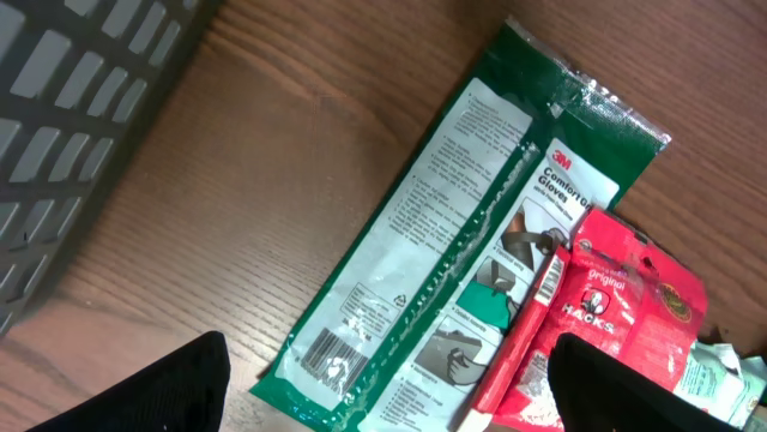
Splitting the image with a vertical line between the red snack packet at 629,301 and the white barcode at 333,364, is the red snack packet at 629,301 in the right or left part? right
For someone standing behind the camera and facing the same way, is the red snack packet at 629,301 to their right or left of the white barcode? right
